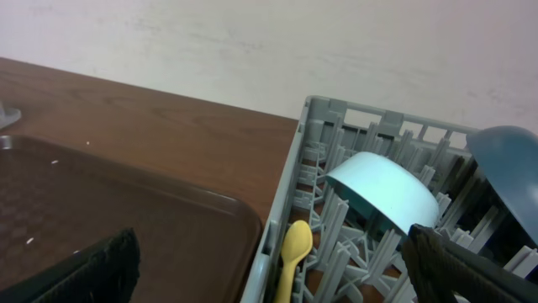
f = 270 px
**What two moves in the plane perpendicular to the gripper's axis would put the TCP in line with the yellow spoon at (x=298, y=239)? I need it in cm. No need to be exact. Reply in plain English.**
In gripper coordinates, pointing the fingers straight at the yellow spoon at (x=298, y=239) calls for a shift of 3 cm to the right and 13 cm down.

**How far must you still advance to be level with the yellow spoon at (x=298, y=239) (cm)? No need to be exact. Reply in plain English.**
About 15 cm along the axis.

